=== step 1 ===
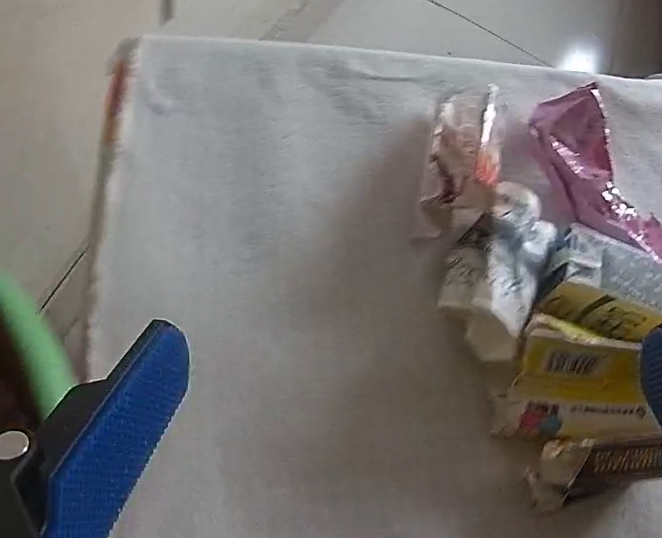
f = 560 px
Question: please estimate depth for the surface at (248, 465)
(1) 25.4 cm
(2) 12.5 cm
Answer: (1) 25.4 cm

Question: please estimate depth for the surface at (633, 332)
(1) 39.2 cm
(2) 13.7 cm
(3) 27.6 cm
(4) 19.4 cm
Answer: (3) 27.6 cm

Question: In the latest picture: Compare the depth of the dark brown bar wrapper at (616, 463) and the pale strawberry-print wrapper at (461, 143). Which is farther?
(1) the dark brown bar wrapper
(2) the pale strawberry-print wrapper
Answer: (2) the pale strawberry-print wrapper

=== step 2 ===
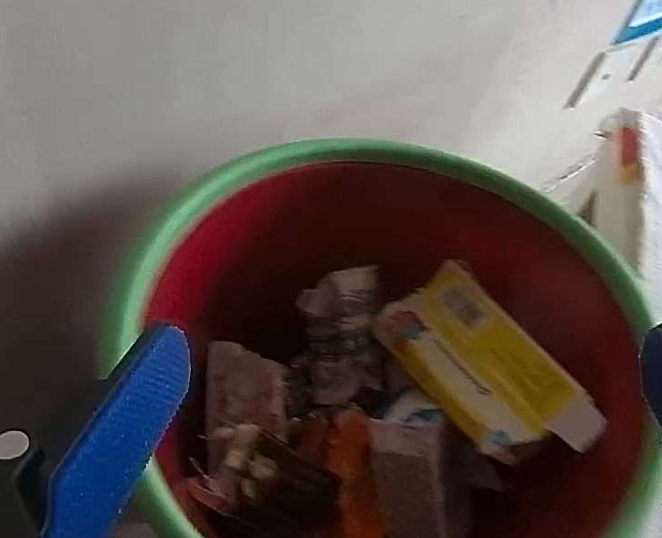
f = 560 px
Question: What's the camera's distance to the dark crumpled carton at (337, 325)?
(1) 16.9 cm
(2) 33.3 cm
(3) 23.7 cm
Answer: (2) 33.3 cm

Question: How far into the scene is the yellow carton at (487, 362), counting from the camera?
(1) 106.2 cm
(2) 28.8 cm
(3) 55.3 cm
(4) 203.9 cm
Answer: (2) 28.8 cm

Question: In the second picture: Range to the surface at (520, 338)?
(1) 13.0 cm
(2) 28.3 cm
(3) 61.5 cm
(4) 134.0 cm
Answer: (2) 28.3 cm

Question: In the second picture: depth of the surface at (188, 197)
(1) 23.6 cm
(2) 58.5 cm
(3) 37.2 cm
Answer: (1) 23.6 cm

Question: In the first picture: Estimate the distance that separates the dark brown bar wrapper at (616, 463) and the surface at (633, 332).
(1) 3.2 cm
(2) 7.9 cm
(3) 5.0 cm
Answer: (2) 7.9 cm

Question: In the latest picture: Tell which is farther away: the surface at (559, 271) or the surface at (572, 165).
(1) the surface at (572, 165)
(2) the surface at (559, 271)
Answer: (1) the surface at (572, 165)

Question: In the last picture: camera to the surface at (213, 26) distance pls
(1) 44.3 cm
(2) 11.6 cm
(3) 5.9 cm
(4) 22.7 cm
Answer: (4) 22.7 cm

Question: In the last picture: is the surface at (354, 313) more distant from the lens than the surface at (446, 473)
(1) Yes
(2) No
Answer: (1) Yes

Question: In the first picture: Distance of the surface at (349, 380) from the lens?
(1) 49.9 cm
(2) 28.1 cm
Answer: (2) 28.1 cm

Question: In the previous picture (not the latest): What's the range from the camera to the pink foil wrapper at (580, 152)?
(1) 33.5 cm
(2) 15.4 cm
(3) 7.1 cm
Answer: (1) 33.5 cm

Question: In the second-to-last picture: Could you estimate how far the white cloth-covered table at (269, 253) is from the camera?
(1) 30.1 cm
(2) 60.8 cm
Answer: (1) 30.1 cm

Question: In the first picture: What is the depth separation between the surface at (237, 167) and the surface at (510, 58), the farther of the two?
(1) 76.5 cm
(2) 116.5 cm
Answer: (1) 76.5 cm

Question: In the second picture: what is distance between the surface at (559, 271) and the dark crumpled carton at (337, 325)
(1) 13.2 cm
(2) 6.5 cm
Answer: (1) 13.2 cm

